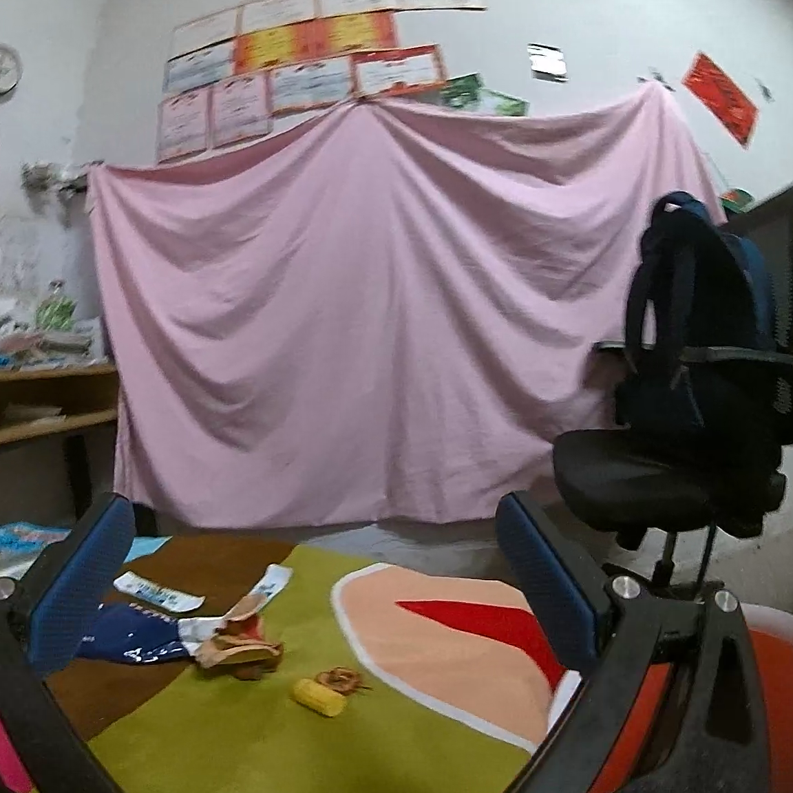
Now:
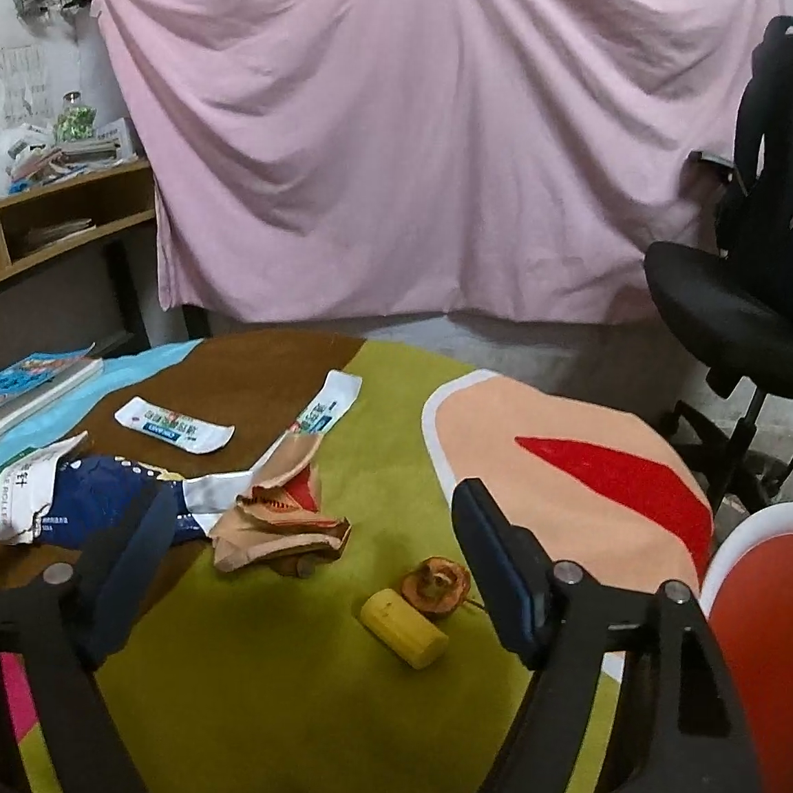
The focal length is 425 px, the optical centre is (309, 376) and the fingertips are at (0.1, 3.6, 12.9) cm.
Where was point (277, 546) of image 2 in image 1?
[237, 649]
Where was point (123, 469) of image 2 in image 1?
[135, 610]
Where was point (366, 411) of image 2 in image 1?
[294, 589]
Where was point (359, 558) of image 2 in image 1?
[289, 668]
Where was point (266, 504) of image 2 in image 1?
[232, 636]
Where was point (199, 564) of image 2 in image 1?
[185, 673]
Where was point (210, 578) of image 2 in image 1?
[192, 679]
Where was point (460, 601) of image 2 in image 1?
[354, 686]
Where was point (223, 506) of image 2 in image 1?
[203, 637]
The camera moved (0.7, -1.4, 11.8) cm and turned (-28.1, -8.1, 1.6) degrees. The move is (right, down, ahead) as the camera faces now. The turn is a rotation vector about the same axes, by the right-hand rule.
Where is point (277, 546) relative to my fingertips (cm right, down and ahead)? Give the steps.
In image 1: (237, 649)
Lens distortion: too large to triangulate
Depth ≈ 13.9 cm
Right of the camera ≈ -1.1 cm
Down from the camera ≈ 5.9 cm
From the fingertips = (right, down, depth) - fingertips = (-1.1, 5.9, 13.9) - (0.1, 3.6, 12.9) = (-1.2, 2.3, 1.0) cm
Is that point where the fingertips would close? no
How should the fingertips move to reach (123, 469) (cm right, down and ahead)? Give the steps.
In image 1: (135, 610)
Lens distortion: too large to triangulate
Depth ≈ 16.9 cm
Right of the camera ≈ -8.1 cm
Down from the camera ≈ 4.0 cm
From the fingertips = (right, down, depth) - fingertips = (-8.1, 4.0, 16.9) - (0.1, 3.6, 12.9) = (-8.2, 0.4, 4.0) cm
Is that point where the fingertips would close? no
